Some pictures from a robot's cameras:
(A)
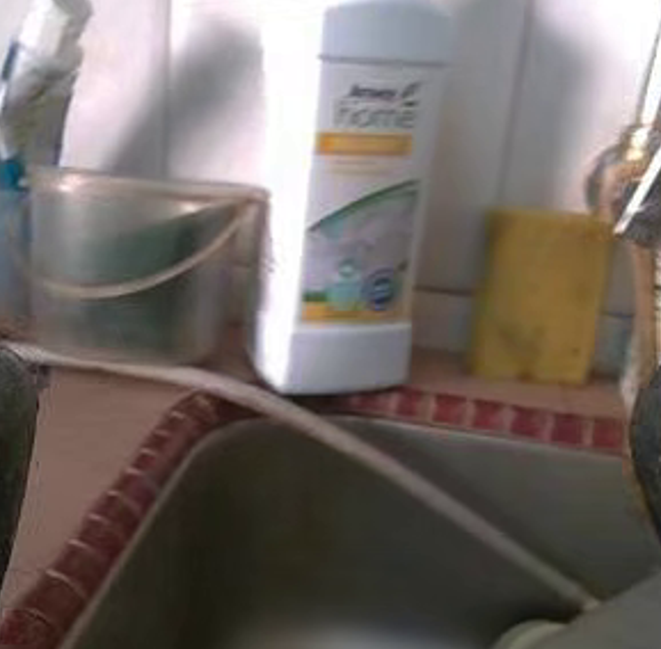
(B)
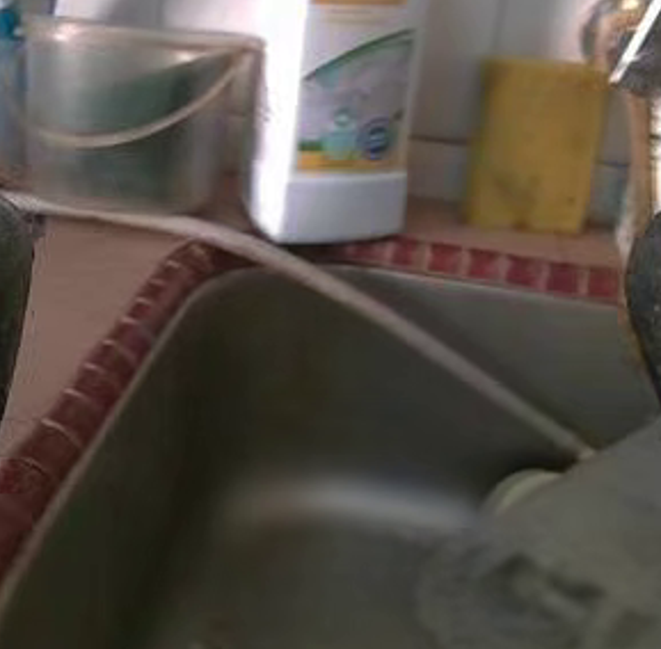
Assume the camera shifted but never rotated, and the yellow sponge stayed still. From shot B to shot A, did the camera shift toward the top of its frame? Yes
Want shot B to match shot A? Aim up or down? Up
